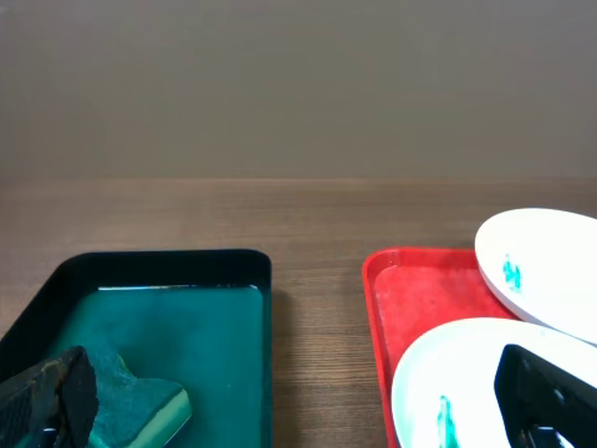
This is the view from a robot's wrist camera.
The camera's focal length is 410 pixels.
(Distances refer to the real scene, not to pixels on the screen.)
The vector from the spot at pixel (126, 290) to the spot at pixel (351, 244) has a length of 9 inches.
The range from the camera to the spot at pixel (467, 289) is 15 inches.
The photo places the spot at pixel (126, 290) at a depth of 15 inches.
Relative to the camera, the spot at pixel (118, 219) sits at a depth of 20 inches.
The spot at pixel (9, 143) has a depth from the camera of 23 inches.
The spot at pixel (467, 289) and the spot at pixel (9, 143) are 26 inches apart.
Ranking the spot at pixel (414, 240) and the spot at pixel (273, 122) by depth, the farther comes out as the spot at pixel (273, 122).
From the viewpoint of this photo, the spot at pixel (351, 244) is 18 inches away.
